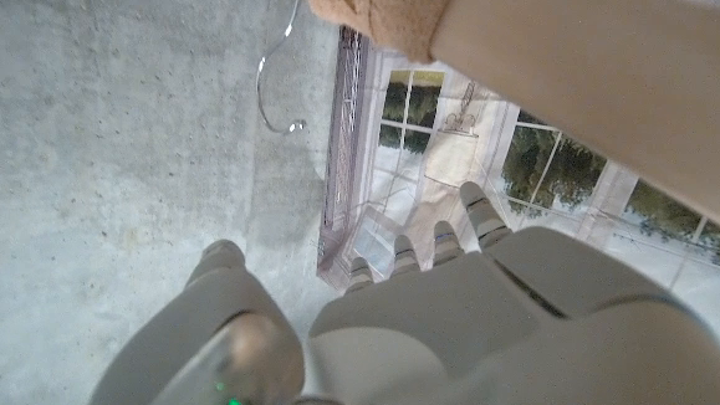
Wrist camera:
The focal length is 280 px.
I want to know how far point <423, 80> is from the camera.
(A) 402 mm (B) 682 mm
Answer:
B
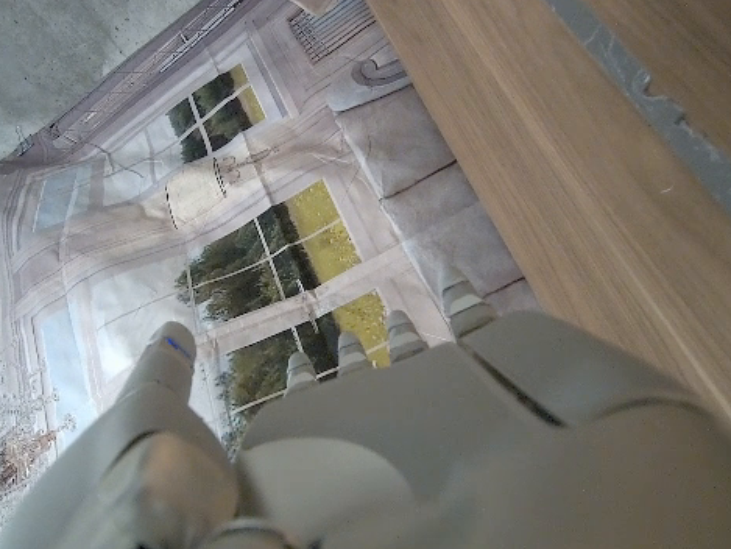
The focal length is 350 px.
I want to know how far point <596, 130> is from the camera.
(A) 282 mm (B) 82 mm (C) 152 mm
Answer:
A
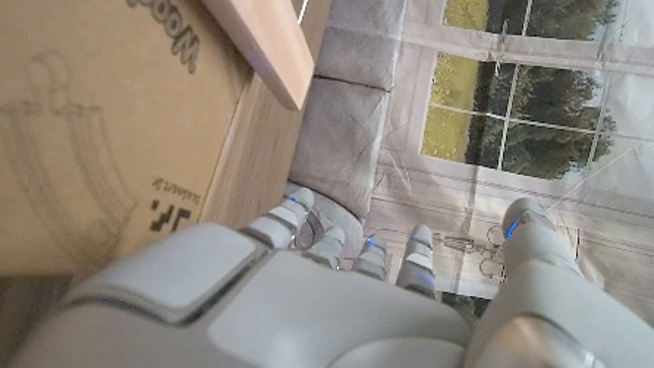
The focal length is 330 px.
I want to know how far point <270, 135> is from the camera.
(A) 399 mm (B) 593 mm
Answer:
A
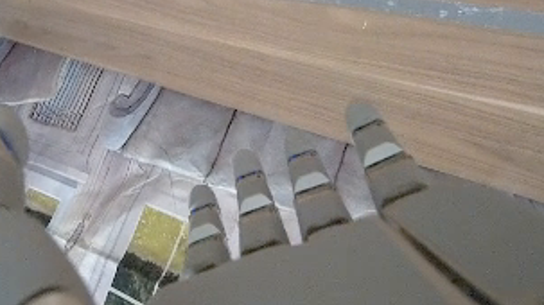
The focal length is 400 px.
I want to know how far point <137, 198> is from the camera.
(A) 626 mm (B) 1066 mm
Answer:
A
